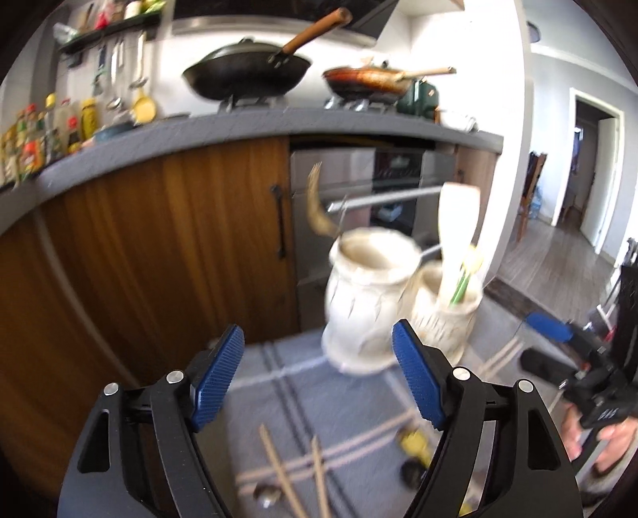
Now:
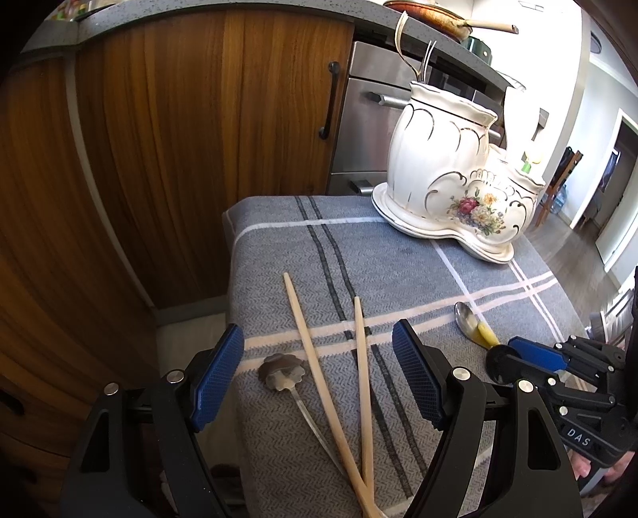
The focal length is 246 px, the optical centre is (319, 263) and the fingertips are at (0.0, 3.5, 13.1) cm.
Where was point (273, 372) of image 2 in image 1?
[261, 494]
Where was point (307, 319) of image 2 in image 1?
[279, 457]
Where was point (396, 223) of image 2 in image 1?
[342, 369]
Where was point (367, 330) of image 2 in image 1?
[322, 460]
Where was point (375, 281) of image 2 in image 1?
[328, 419]
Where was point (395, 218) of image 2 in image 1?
[341, 363]
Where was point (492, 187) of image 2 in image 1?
[422, 326]
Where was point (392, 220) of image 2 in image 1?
[339, 365]
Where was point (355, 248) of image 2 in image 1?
[311, 394]
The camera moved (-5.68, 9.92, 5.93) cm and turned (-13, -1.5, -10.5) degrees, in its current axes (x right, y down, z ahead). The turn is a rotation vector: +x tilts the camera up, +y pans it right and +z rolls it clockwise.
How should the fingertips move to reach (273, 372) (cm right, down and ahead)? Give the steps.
Same point in image 1: (261, 494)
Lens distortion: too large to triangulate
Depth by eye: about 13.1 cm
Right of the camera: about -2.6 cm
Down from the camera: about 6.3 cm
From the fingertips = (right, down, depth) - fingertips = (-2.6, 6.3, 13.1) - (0.0, 3.5, 13.1) = (-2.6, 2.8, 0.0) cm
Between the fingers? no
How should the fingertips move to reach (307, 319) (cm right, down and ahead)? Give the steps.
Same point in image 1: (279, 457)
Lens distortion: too large to triangulate
Depth by eye: about 16.8 cm
Right of the camera = (x - centre x) * depth / focal length = (307 - 319) * 16.8 / 246 = -0.8 cm
Down from the camera = (y - centre y) * depth / focal length = (319 - 263) * 16.8 / 246 = 3.8 cm
From the fingertips = (right, down, depth) - fingertips = (-0.8, 3.8, 16.8) - (0.0, 3.5, 13.1) = (-0.8, 0.3, 3.7) cm
Between the fingers? no
